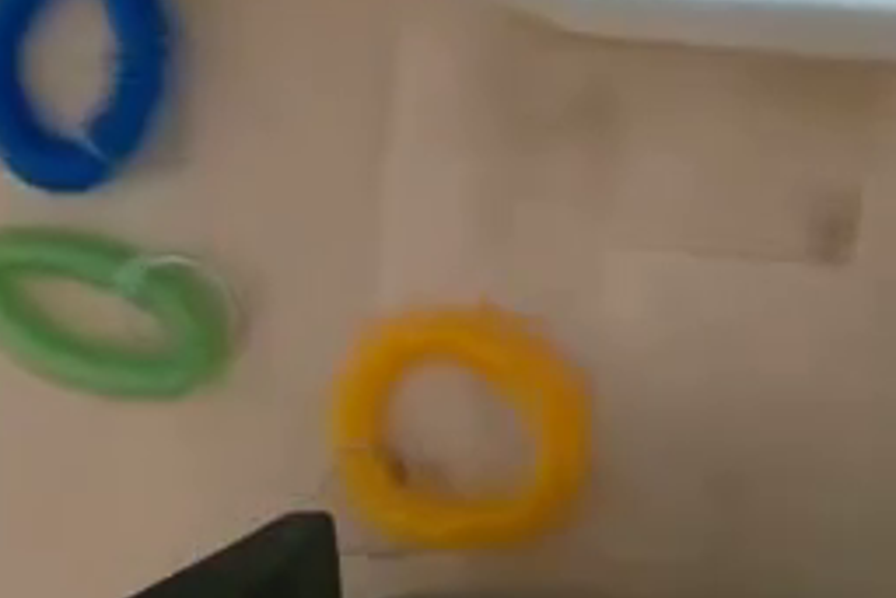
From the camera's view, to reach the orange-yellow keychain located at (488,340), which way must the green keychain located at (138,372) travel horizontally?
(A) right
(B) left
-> (A) right
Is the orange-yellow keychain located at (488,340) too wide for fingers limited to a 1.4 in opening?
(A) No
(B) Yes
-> (B) Yes
